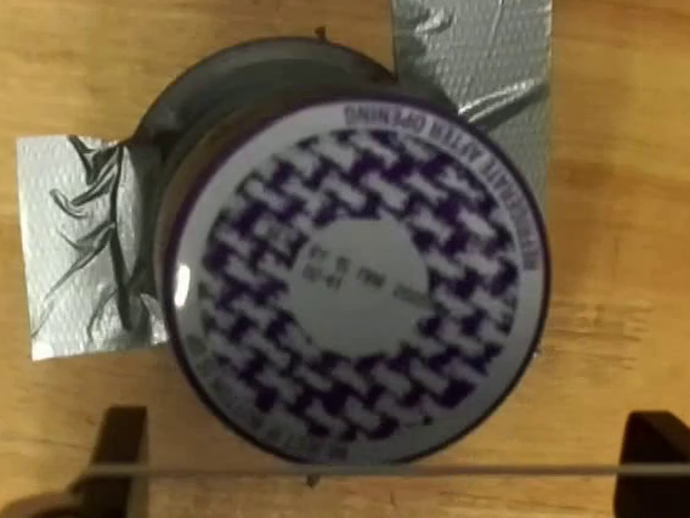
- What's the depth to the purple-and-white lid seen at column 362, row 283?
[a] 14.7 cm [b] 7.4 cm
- [a]
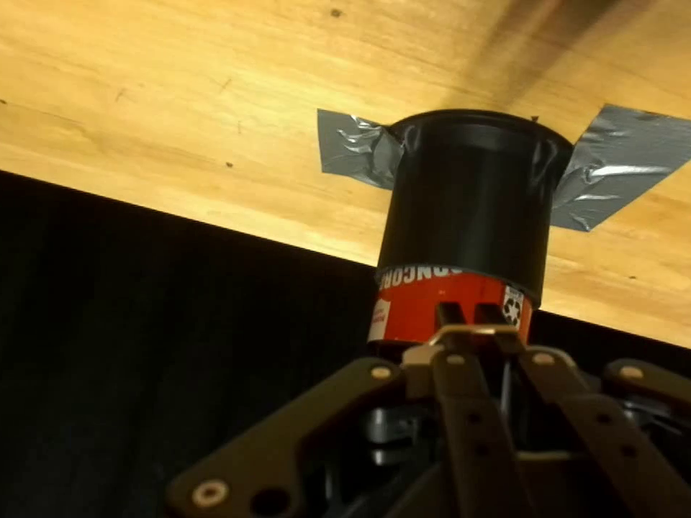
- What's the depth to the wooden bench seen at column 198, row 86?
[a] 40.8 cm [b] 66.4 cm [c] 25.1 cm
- [c]
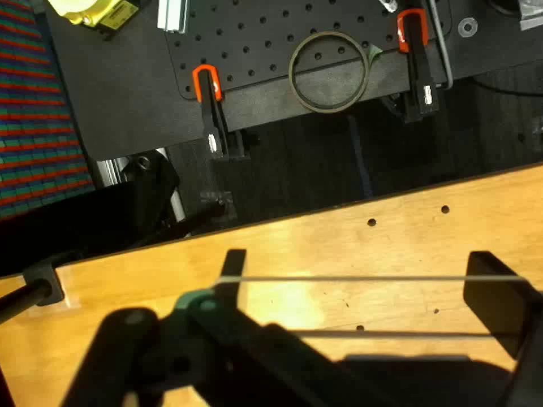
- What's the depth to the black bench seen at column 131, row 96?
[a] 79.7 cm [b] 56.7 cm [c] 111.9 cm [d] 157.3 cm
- [b]
